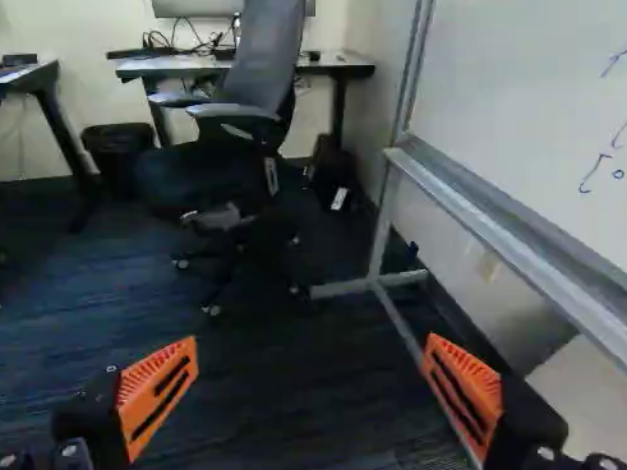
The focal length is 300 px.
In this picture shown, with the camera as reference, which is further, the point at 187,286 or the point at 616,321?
the point at 187,286

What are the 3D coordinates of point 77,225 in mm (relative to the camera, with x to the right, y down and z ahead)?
(-1350, -53, 1707)

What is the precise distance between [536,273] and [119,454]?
60.6 centimetres

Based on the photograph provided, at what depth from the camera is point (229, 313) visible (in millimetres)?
1249

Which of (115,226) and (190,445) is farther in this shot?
(115,226)

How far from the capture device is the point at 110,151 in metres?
1.820

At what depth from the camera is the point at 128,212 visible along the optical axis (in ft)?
6.134

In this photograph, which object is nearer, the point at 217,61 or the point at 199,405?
the point at 199,405

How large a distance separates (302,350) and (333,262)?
55.3 centimetres

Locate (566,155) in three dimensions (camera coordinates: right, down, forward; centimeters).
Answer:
(39.1, -12.1, 49.6)

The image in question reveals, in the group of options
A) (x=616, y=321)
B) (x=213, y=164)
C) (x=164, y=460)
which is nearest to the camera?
(x=616, y=321)

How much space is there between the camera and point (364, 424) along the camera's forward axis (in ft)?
2.951

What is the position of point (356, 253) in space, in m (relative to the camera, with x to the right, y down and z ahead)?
(0.231, 0.104, 1.629)

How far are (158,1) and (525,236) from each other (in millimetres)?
1935

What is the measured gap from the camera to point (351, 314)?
126.9 cm

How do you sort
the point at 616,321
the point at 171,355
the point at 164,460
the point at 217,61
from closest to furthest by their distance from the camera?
1. the point at 171,355
2. the point at 616,321
3. the point at 164,460
4. the point at 217,61

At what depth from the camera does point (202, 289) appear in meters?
1.361

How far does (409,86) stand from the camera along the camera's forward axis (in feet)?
2.876

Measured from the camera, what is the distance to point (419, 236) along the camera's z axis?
1.427 m

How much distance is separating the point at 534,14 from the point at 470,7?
0.167 meters

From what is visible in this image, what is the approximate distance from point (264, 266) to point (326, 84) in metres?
1.412

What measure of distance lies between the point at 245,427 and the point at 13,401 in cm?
78.8

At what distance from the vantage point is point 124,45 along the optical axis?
70.18 inches
